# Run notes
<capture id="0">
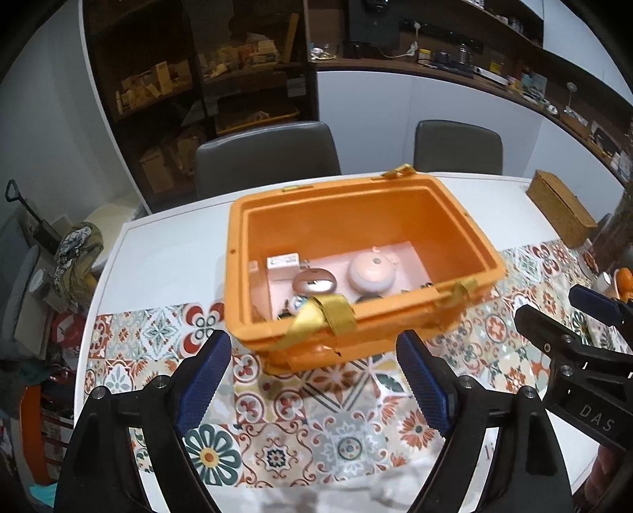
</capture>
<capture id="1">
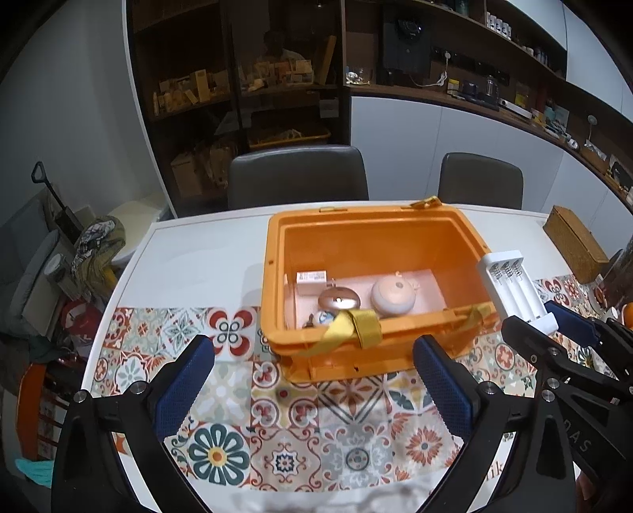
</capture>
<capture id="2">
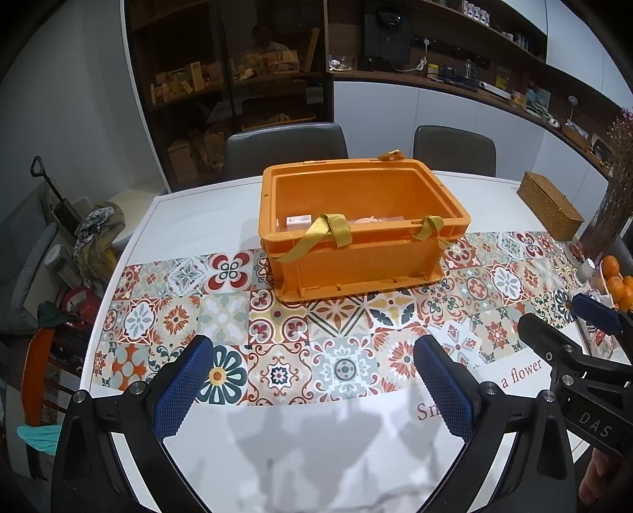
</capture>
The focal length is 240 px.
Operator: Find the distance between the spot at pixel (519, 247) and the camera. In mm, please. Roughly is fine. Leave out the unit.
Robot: 454
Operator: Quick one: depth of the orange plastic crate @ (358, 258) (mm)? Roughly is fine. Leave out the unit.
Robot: 335
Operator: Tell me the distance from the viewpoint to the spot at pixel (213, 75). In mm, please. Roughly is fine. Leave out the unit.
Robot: 781
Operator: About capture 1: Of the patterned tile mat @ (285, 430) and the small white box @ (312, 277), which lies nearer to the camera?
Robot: patterned tile mat
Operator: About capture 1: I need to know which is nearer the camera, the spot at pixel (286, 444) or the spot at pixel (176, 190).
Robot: spot at pixel (286, 444)
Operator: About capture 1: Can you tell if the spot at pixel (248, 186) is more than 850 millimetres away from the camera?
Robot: no
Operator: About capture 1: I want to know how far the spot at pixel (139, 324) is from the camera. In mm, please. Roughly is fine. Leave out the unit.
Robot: 377
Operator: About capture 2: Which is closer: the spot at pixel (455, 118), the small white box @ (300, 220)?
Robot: small white box @ (300, 220)
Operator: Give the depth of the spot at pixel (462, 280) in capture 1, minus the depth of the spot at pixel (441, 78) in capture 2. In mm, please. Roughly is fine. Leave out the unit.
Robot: -605
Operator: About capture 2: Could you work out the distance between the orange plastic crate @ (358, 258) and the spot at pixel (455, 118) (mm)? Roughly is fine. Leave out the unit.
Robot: 1131
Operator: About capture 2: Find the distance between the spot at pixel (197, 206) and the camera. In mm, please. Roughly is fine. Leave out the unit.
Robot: 592
